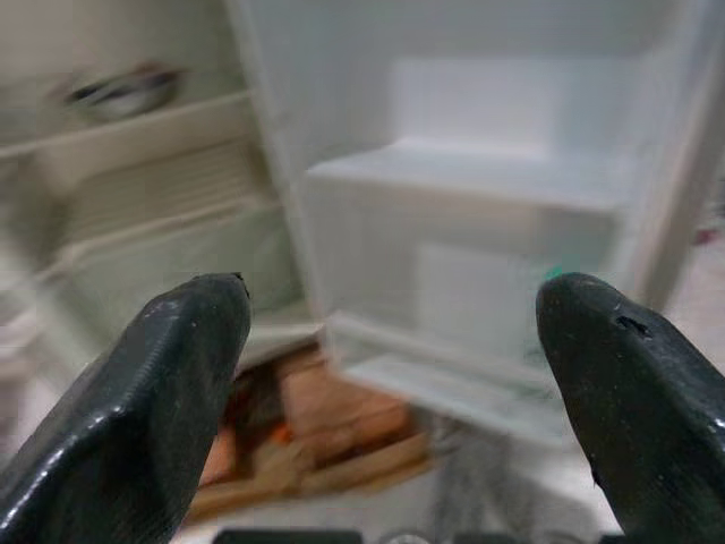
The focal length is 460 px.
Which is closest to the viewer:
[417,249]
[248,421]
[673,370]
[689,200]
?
[673,370]

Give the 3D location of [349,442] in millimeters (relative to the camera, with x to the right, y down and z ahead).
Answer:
(-28, 321, 857)

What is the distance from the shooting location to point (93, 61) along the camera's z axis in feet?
2.674

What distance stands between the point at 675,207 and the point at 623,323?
0.352 m

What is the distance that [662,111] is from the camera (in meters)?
0.311

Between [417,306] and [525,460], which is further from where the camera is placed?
[525,460]

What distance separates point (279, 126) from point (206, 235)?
36.7 centimetres

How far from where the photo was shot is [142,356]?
6.3 centimetres

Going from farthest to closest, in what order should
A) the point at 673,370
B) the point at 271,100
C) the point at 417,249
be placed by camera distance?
the point at 417,249
the point at 271,100
the point at 673,370

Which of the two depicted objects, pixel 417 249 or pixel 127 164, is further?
pixel 127 164

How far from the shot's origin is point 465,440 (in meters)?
0.916

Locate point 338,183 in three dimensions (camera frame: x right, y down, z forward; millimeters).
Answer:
(-29, -97, 503)

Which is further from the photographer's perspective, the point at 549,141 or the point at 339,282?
the point at 339,282

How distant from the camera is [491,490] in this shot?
2.770 feet

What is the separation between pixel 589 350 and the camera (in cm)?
8.0

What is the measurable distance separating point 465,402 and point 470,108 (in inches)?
15.07

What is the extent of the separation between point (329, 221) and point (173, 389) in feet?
1.639

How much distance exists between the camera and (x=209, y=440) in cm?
8.1

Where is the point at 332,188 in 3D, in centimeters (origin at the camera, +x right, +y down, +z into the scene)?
(-3.7, -9.5, 53.0)

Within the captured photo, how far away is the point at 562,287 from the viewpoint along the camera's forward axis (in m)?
0.091

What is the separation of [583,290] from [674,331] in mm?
17

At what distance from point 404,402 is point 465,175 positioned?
0.530 m

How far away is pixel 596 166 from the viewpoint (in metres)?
0.405
